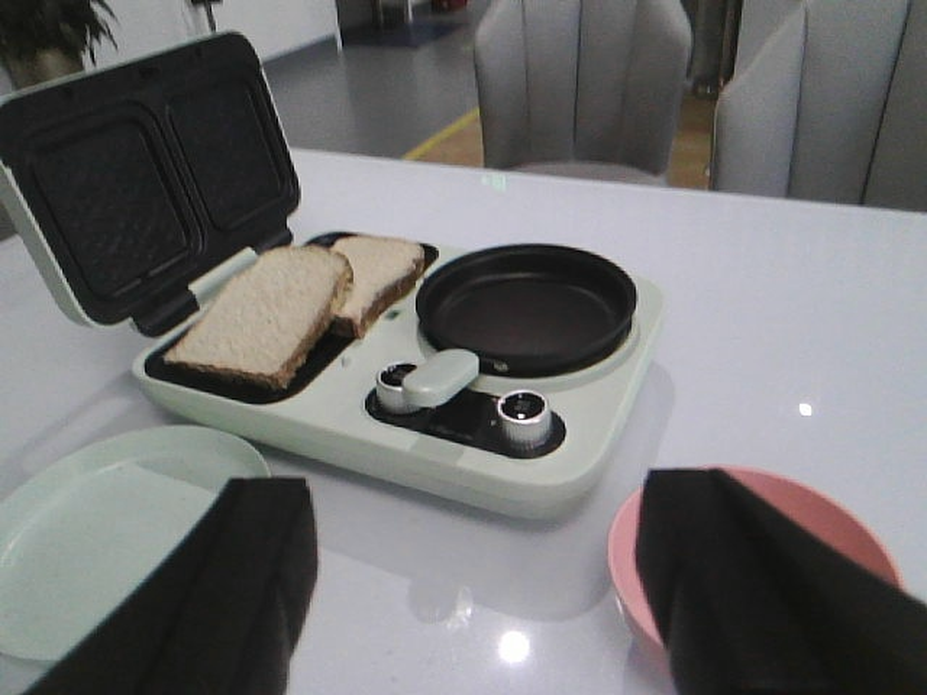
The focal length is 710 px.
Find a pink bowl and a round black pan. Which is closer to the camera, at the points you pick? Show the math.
Pink bowl: pixel (797, 500), depth ≈ 37.8 cm
Round black pan: pixel (542, 310), depth ≈ 55.5 cm
Comparison: 37.8 < 55.5
Closer to the camera: pink bowl
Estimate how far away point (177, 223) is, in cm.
57.4
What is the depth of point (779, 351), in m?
0.583
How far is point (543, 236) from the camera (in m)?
0.789
